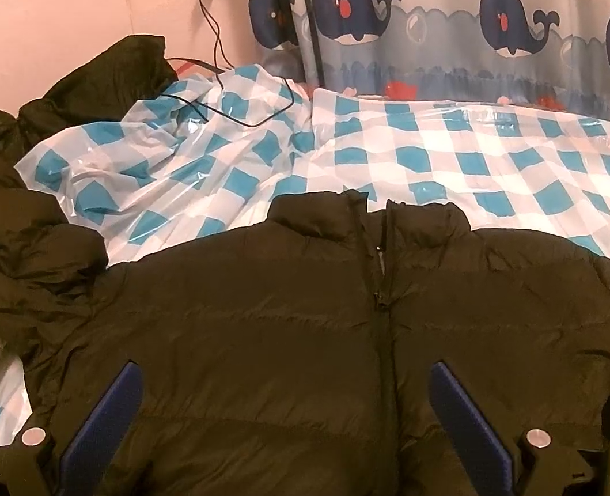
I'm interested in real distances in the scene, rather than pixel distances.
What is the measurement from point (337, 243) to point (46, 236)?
0.291 metres

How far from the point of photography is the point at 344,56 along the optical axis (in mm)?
828

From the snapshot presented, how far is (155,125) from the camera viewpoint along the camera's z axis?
0.525 m

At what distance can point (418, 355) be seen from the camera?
24.1cm

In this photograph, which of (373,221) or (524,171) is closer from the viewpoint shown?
(373,221)

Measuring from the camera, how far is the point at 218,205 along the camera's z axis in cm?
49.2

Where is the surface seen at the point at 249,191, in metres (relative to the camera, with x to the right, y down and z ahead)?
(-0.085, -0.087, 0.538)

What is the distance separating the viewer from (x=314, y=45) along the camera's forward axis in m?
0.820

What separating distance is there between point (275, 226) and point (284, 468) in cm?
26.5

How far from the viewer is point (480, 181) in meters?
0.561

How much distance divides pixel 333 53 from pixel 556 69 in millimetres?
642

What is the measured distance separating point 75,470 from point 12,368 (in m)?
0.279

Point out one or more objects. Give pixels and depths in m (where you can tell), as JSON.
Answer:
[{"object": "charger cable", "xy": [218, 72]}, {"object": "large black puffer jacket", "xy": [286, 348], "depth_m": 0.246}]

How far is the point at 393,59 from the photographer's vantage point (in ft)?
2.666

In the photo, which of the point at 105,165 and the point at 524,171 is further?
the point at 524,171

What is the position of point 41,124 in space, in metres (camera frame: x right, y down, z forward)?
(-0.412, -0.204, 0.428)

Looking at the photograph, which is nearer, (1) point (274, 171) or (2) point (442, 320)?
(2) point (442, 320)

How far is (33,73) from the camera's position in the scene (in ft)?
1.866
